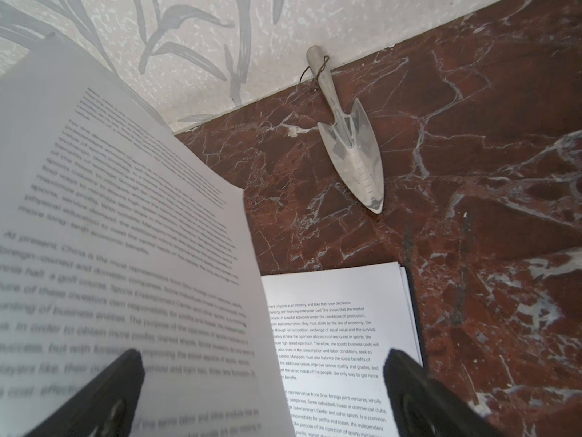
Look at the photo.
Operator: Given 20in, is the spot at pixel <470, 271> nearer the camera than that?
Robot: yep
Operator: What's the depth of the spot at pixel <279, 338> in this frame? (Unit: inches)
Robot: 11.4in
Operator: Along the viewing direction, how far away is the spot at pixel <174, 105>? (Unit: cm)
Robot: 52.5cm
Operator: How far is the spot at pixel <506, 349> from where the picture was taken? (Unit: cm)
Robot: 23.2cm
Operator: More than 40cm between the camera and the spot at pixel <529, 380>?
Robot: nope
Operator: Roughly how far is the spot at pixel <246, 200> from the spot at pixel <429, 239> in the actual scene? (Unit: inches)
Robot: 9.8in
